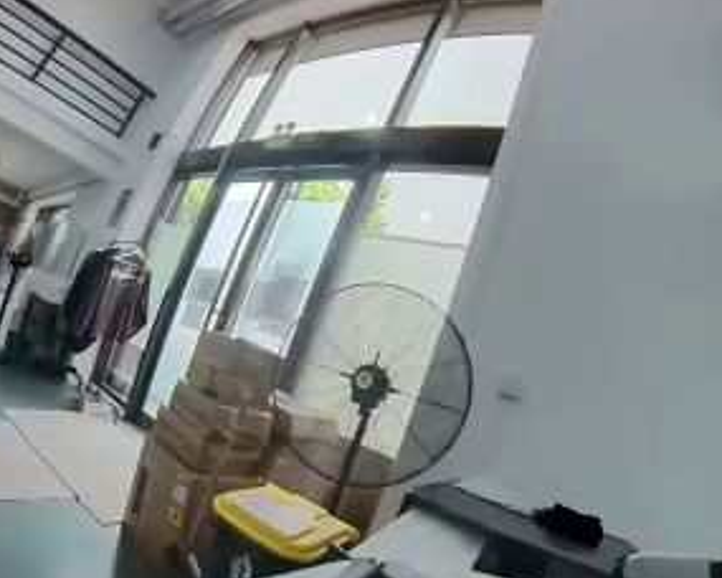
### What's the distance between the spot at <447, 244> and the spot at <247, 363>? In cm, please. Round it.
137

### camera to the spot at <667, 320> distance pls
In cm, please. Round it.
128

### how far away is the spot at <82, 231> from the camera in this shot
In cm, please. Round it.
412

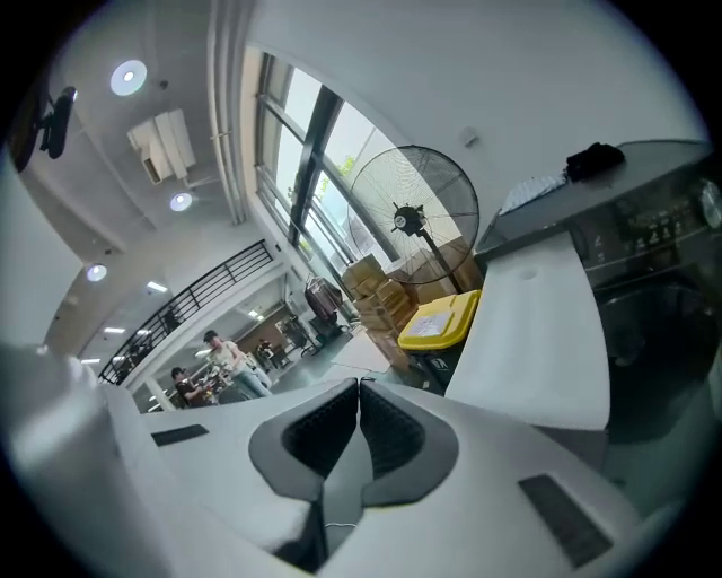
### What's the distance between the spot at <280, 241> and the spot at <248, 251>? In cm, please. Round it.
152

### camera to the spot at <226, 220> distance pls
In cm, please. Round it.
443

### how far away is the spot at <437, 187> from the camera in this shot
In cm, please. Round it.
73

